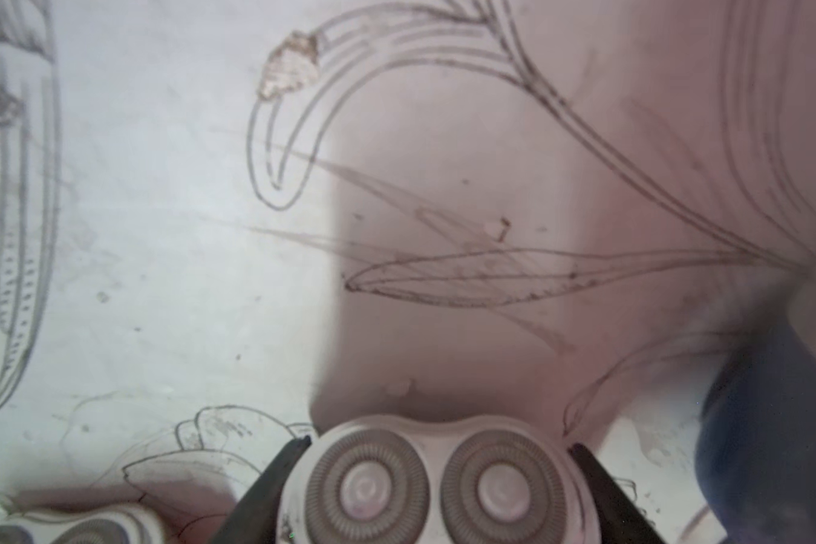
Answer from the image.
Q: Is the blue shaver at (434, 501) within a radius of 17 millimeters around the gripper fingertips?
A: No.
